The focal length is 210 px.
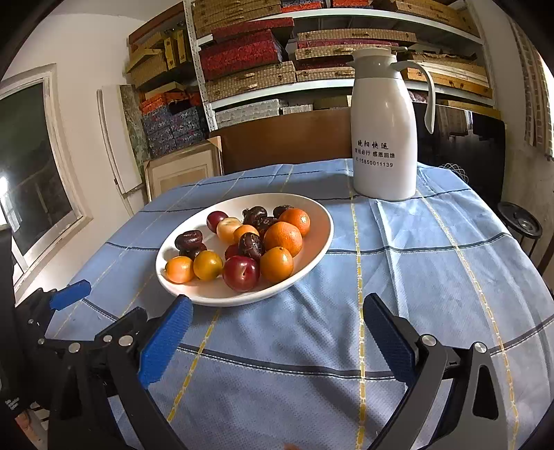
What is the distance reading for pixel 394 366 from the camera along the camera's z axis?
70 mm

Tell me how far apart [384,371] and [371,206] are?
0.281m

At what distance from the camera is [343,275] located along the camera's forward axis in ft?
0.790

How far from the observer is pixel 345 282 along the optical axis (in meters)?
0.232

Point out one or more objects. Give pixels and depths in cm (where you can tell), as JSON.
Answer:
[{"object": "blue checked tablecloth", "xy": [415, 277], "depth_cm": 21.0}, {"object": "tall white thermos jug", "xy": [384, 131], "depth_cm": 30.5}, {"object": "white plate", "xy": [311, 215]}]

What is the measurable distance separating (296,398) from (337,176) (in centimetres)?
47.6

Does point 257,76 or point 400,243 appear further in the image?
point 257,76

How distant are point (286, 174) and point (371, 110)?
30.8 centimetres

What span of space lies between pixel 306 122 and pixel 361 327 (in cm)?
111.6

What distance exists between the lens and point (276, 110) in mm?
1078

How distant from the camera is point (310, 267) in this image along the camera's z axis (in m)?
0.212

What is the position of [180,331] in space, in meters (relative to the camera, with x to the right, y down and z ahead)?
(-0.050, 0.049, 0.094)

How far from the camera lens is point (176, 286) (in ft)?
0.782

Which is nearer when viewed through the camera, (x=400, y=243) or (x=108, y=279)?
(x=400, y=243)

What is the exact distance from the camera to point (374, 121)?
30.8cm

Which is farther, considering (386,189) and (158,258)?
(386,189)

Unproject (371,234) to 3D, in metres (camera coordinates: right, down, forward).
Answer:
(0.136, -0.002, 0.292)

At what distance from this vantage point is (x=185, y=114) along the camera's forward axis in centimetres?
117.9
